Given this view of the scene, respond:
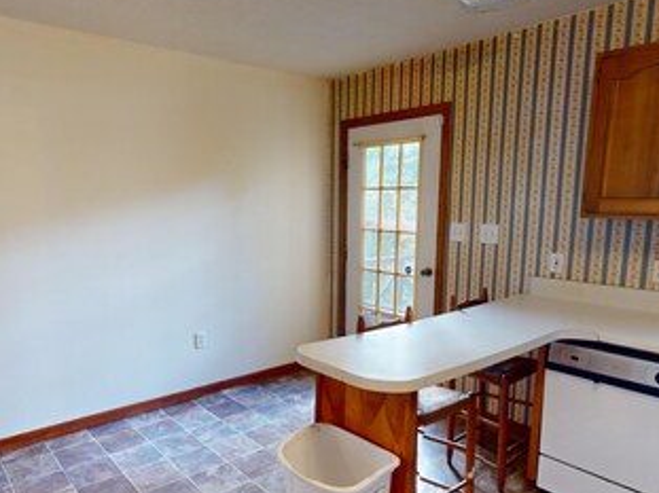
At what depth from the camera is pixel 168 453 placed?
2715 millimetres

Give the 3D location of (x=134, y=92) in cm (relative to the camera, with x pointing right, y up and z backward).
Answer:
(-118, 92, -306)

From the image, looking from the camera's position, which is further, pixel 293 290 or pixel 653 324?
pixel 293 290

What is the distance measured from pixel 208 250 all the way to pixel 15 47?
158 cm

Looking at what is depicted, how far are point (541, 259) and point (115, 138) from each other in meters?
2.54

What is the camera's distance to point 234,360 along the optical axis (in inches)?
146

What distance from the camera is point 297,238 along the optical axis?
403 centimetres

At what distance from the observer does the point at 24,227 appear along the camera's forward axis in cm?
268

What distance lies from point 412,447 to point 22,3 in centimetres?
262

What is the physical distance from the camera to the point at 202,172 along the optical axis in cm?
341

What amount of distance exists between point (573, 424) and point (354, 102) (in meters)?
2.66

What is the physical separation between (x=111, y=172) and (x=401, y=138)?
1896mm

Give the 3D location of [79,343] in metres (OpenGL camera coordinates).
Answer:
(-1.50, -0.59, -2.91)

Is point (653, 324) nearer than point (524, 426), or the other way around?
point (653, 324)

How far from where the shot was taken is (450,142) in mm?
3256

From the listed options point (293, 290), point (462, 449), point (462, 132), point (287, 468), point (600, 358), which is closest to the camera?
point (287, 468)

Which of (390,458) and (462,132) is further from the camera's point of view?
(462,132)

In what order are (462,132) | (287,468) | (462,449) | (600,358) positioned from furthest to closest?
(462,132) > (462,449) > (600,358) > (287,468)

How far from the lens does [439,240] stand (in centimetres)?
335

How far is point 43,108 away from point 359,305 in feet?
8.24

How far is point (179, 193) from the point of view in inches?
130

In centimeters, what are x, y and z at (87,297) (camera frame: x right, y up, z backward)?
(-145, -31, -294)

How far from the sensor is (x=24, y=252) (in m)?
2.69
